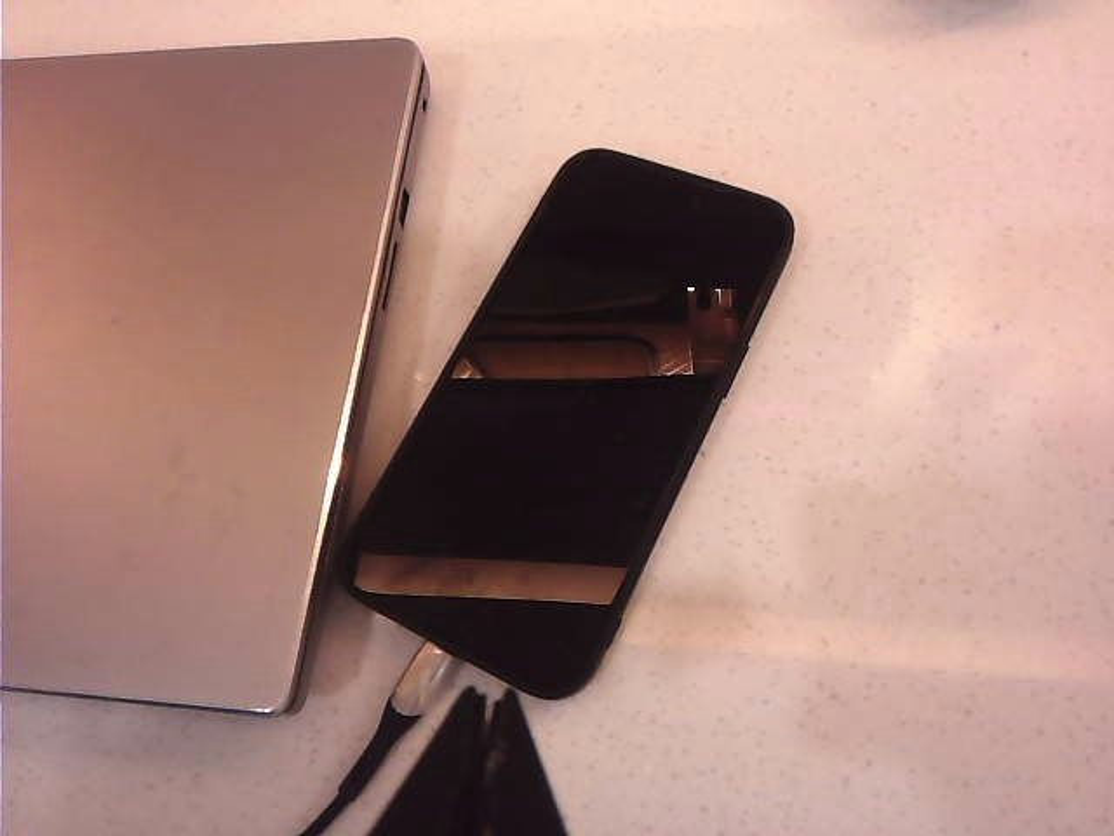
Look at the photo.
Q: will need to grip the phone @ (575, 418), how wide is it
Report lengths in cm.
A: Looks like 8.1 cm.
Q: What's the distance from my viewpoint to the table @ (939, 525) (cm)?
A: 21.6 cm from the camera.
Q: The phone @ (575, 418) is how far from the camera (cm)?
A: About 23.3 cm.
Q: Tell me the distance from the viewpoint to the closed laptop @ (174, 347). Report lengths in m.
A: 0.246 m.
